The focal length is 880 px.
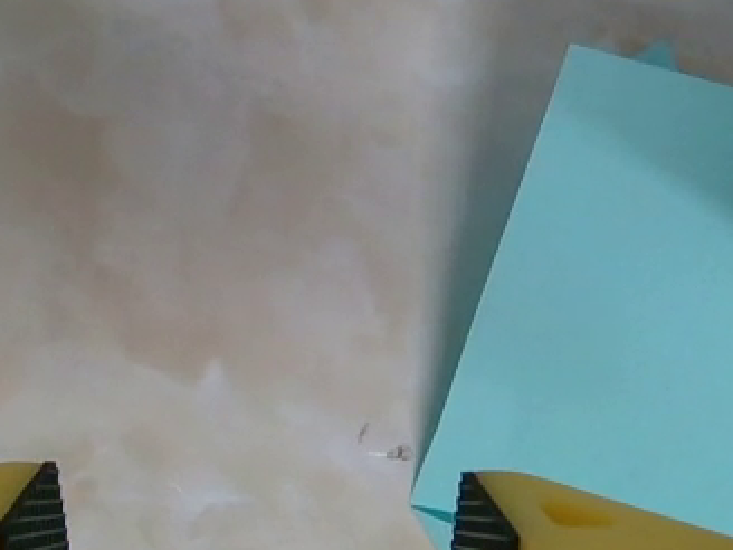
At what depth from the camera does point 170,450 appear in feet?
0.547

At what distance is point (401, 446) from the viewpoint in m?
0.188

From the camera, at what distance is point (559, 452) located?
0.184 meters

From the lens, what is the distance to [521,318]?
17.7 centimetres

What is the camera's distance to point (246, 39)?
0.536ft

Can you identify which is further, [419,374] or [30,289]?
[419,374]

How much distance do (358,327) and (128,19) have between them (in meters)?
0.075

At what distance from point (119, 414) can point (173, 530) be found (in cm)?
2.5

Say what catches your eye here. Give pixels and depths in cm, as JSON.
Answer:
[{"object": "paper", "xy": [716, 318], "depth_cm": 17.3}]

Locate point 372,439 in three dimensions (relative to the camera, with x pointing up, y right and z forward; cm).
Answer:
(-3.3, 0.1, 18.5)

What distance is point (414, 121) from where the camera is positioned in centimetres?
18.1

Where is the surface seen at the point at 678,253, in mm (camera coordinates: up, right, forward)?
(4, 57, 170)

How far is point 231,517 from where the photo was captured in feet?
0.570

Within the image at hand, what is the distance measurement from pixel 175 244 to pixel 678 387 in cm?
9.9

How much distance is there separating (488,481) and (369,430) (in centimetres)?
9.5

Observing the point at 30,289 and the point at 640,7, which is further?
the point at 640,7

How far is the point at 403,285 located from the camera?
18.4 centimetres

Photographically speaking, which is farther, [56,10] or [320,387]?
[320,387]
